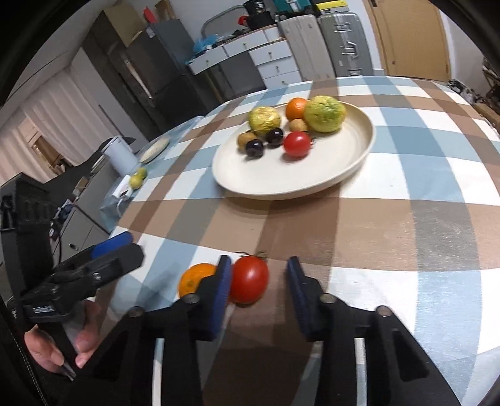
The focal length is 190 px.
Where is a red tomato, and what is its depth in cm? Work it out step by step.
Position in the image: (250, 272)
Edges: (247, 304), (252, 255)
Size in the image = sqrt((252 - 247)^2 + (304 - 255)^2) = 49 px
Real size: about 3.4 cm
Distance from the camera = focal length * real size / size in the image = 190 * 3.4 / 49 = 13.2 cm
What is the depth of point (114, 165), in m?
0.85
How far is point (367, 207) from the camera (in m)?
0.14
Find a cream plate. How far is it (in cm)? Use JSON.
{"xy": [273, 176], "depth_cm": 20.4}
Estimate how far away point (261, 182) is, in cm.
20.6
